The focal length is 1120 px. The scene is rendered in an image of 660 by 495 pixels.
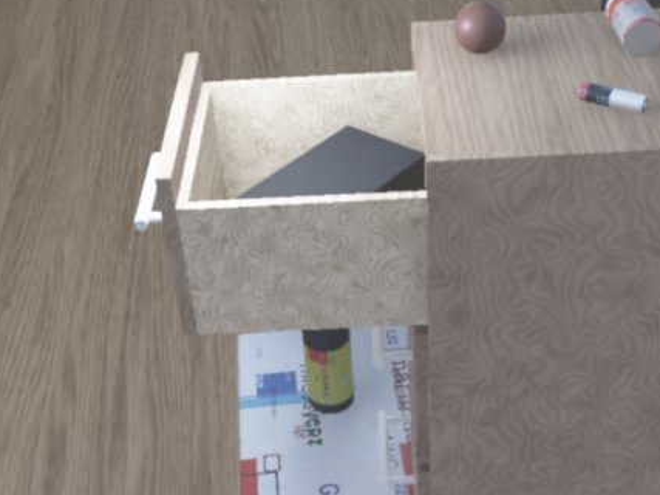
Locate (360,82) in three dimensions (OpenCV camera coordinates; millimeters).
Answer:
(28, -147, 1010)

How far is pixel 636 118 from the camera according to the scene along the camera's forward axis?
2.761ft

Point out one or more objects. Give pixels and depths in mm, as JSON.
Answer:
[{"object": "battery", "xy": [636, 22], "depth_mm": 903}, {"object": "ball", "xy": [479, 27], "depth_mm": 913}, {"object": "bottle", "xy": [328, 368], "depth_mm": 1278}]

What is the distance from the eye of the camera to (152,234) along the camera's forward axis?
2942 mm

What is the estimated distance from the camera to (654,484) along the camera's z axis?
3.309ft

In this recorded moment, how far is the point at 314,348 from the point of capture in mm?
1265

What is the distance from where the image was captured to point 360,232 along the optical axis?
866mm

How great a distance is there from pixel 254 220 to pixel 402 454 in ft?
1.626

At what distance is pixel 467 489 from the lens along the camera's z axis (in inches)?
39.94

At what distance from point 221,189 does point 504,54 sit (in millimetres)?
292

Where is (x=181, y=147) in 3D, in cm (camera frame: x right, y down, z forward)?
(-11.8, -7.9, 89.3)

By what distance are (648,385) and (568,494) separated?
144 mm

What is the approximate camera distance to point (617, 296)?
88.2 cm

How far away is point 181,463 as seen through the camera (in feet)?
7.443
